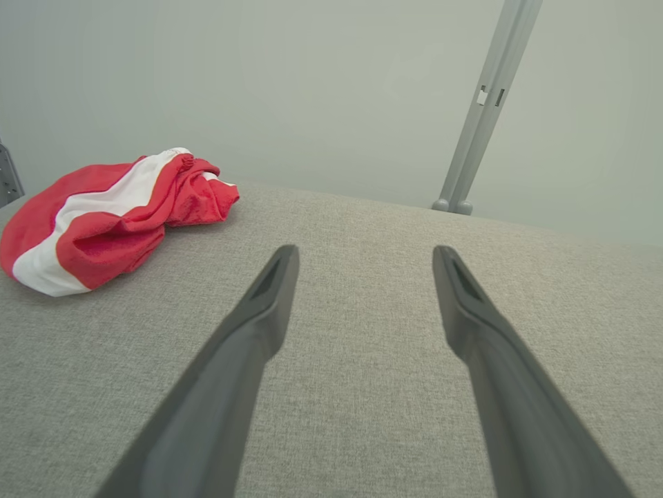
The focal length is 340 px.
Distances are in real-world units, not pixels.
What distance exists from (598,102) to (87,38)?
0.939 meters

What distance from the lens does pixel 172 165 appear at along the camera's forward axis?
31.0cm

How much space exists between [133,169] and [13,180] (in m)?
0.618

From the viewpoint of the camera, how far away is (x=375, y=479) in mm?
172

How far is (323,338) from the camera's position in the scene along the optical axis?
0.772 ft

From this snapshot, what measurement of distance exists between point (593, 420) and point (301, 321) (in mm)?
202

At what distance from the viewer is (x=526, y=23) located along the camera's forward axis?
1.833ft

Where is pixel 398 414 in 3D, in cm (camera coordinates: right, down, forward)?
(4.0, 9.7, 19.9)

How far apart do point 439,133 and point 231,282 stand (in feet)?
1.825

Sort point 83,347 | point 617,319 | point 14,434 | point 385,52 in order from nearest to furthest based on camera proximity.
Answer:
point 14,434
point 83,347
point 617,319
point 385,52

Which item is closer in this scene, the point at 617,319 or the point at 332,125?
the point at 617,319

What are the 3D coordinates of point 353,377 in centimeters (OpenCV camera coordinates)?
(1.5, 8.1, 21.4)

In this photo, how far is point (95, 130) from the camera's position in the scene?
0.644 m

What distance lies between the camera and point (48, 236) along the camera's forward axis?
0.226 m

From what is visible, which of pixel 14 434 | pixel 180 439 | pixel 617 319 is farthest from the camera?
pixel 617 319

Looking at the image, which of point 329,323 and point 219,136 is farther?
point 219,136

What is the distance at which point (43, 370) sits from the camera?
0.197 metres

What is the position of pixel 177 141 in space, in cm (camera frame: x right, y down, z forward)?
(-29.2, -20.5, 66.1)

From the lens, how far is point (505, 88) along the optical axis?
24.31 inches

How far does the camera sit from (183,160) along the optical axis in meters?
0.322

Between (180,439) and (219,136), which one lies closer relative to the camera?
(180,439)

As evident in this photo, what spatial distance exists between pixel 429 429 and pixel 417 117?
0.589 metres

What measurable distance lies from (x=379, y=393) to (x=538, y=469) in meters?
0.163
